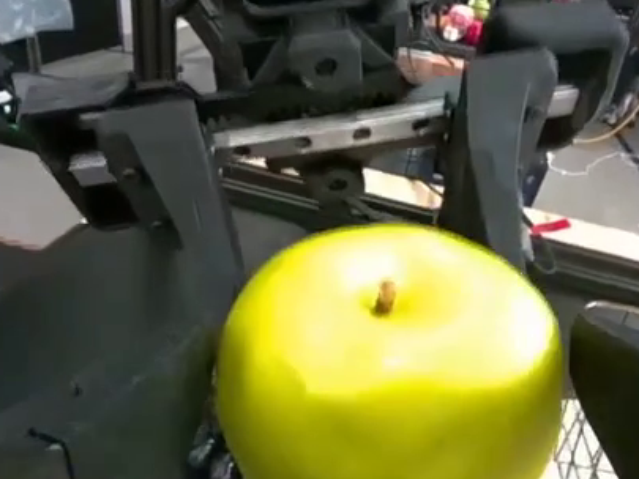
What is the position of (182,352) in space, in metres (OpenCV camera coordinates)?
(-0.023, 0.019, 0.089)

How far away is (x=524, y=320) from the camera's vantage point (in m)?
0.09

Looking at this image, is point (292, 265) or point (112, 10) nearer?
point (292, 265)

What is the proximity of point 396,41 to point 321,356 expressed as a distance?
11.9 cm

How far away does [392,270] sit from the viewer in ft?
0.33

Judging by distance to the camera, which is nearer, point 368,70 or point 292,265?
point 292,265

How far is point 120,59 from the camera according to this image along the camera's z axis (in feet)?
11.96

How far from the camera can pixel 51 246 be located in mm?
497

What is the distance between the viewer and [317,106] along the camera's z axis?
17.0 cm

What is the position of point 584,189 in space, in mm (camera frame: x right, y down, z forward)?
(1572, -294, 2937)

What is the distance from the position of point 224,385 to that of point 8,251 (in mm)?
2127

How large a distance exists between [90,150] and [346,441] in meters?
0.13

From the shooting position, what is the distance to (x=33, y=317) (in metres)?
0.41

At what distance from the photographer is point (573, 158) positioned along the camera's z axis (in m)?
3.37

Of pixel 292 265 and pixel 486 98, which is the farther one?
pixel 486 98

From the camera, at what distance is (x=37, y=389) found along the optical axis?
0.35 metres

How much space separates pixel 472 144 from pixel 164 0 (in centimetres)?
46.7

